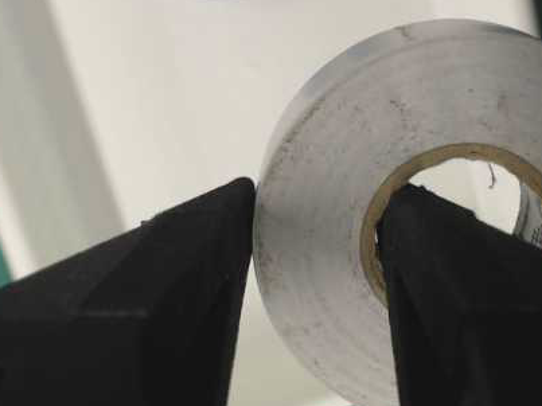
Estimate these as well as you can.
Tell me the distance from the viewpoint to the white tape roll at (472, 104). In mm, please. Write numbers in words.
=> one hundred thirty-five millimetres
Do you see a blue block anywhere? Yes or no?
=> no
